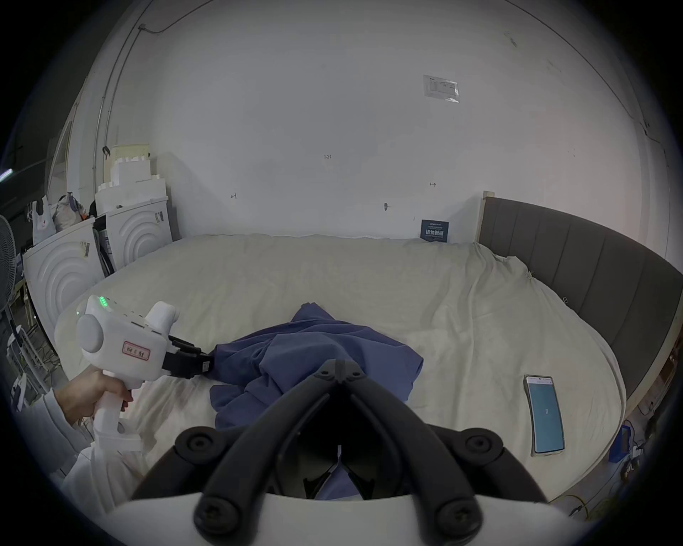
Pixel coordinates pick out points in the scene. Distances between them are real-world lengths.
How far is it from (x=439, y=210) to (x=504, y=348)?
0.959 meters

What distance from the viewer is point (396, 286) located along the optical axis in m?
0.558

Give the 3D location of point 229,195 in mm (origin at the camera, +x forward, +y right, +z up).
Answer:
(1166, -760, 525)

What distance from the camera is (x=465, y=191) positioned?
3.282ft

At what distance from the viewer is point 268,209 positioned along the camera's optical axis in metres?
1.179

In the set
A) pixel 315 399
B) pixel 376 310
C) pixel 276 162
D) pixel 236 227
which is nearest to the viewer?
pixel 315 399

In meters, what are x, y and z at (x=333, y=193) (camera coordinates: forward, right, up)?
(1.107, -0.048, 0.463)

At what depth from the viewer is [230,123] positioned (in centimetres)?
96.1

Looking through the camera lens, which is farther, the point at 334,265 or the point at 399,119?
the point at 399,119

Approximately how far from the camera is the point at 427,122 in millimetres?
875

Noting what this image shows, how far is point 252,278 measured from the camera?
23.74 inches

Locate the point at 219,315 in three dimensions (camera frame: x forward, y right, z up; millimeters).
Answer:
(422, -294, -100)

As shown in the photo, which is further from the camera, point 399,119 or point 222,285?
point 399,119

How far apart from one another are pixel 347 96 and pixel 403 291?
44.20 inches

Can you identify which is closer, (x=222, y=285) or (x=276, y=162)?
(x=222, y=285)

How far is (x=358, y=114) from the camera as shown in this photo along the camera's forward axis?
2.977 ft

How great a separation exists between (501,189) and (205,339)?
1.580 m

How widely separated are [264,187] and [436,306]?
1.159 meters

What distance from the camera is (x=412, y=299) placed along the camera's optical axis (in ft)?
1.605

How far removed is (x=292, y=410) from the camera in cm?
6.2

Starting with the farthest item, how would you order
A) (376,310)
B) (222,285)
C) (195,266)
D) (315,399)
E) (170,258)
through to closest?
(170,258), (195,266), (222,285), (376,310), (315,399)

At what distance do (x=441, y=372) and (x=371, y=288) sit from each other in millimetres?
304

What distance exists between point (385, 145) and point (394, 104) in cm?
27.3
